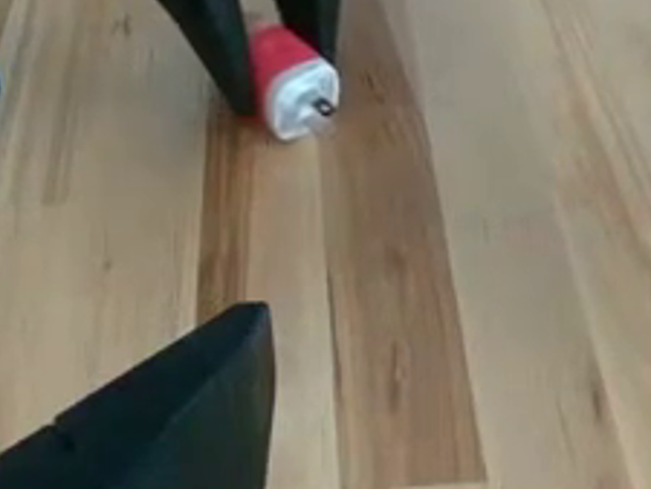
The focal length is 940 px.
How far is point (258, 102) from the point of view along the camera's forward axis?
36.3cm

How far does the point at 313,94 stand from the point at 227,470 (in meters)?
0.286

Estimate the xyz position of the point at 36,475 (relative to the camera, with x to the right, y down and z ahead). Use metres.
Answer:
(-0.020, 0.016, 0.069)

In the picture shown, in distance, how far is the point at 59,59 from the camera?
39.7cm

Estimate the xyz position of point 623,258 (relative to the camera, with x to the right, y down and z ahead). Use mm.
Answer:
(110, 5, 334)

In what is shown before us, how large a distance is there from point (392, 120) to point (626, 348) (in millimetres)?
132

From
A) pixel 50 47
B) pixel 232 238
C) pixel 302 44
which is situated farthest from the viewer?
pixel 50 47

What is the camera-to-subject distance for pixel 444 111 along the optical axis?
0.381 metres

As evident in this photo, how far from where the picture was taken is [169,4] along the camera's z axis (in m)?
0.350

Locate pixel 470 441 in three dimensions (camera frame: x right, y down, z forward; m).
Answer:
(0.045, 0.060, 0.289)

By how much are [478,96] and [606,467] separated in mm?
168

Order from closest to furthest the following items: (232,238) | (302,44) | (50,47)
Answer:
(232,238)
(302,44)
(50,47)

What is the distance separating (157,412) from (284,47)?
0.297 metres

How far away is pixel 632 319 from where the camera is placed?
0.316m

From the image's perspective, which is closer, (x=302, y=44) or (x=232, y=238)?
(x=232, y=238)

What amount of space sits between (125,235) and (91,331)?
0.132 ft

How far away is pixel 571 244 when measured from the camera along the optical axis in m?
0.337

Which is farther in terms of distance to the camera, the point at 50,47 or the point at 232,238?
the point at 50,47

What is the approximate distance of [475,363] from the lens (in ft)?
1.003

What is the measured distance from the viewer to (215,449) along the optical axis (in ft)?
0.280

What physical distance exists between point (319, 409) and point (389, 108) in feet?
0.460

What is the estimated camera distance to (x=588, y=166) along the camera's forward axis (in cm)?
36.3
